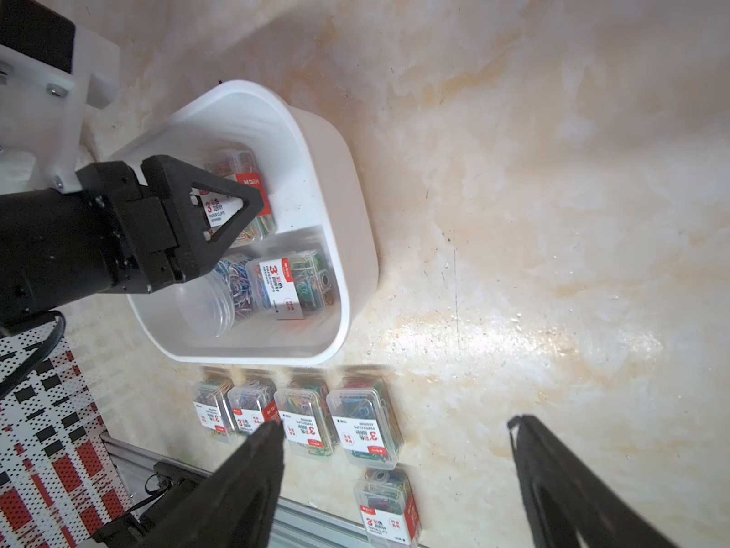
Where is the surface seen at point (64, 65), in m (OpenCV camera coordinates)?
(-0.158, -0.103, 0.178)

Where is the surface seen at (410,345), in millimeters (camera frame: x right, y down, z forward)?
(38, 54, 247)

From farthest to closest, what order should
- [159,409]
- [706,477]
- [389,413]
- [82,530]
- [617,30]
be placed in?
[82,530] > [159,409] > [389,413] > [706,477] > [617,30]

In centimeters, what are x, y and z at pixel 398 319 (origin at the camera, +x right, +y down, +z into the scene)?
(2.8, 3.4, 24.6)

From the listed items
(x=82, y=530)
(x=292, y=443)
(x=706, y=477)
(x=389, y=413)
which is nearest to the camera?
(x=706, y=477)

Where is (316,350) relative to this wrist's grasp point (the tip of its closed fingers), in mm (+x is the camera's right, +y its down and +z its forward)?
(-41, -3, 111)

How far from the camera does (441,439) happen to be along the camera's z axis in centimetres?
25.8

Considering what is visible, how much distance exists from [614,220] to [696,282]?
50mm

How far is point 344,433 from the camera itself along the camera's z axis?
0.915 feet

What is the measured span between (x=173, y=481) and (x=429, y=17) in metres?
0.683

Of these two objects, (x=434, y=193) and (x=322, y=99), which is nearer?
(x=434, y=193)

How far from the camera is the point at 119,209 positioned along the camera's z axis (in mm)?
177

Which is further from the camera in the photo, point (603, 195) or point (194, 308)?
point (194, 308)

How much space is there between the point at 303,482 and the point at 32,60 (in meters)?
0.399

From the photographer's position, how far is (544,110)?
16.0 cm

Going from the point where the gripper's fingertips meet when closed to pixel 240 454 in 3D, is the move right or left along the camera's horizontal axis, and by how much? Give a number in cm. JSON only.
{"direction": "left", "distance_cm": 4.2}

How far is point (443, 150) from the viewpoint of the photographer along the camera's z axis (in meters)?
0.192

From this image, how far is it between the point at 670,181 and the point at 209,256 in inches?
10.53

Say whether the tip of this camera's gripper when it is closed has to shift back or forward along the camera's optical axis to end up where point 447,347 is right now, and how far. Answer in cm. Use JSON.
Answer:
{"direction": "forward", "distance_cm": 13.5}

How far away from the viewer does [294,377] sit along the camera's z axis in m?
0.332

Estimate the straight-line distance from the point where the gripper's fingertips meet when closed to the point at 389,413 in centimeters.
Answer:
18.8

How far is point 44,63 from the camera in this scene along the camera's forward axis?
0.564 feet

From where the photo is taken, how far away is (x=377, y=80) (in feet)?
0.662

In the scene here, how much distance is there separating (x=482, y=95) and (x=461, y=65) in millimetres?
21

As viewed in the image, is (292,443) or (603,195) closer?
(603,195)

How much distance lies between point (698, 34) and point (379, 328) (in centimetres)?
24.0

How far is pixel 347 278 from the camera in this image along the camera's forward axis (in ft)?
0.608
